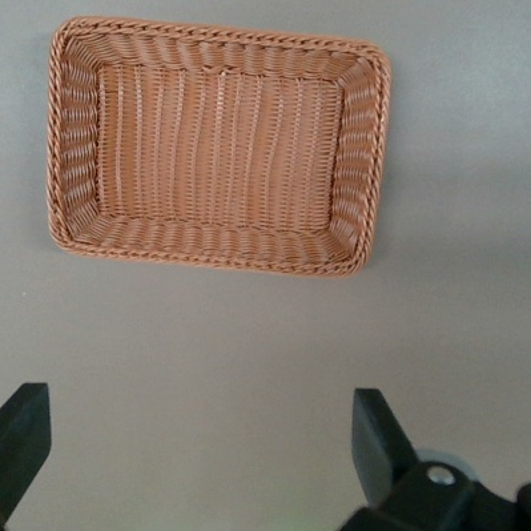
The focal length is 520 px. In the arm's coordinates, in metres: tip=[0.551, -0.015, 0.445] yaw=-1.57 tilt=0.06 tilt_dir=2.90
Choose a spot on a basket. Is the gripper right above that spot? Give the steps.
Basket: at (210, 145)
Spot straight below the gripper: (231, 219)
Error right in the picture: about -0.021 m
Error up in the picture: about 0.086 m
Picture right, in the arm's axes = (cos(yaw), sin(yaw)) = (cos(-1.57), sin(-1.57)) = (0.001, -1.000)
Picture up, in the arm's axes = (-sin(yaw), cos(yaw)) = (1.000, 0.001)
Move = error right * picture right + error up * picture up = -0.021 * (0.001, -1.000) + 0.086 * (1.000, 0.001) = (0.086, 0.021) m
Target = tip + move = (0.551, -0.015) + (0.086, 0.021) = (0.637, 0.006) m
Distance to move = sqrt(0.086^2 + 0.021^2) = 0.089 m
Lined up (within 0.02 m)? 0.089 >= 0.02, so no
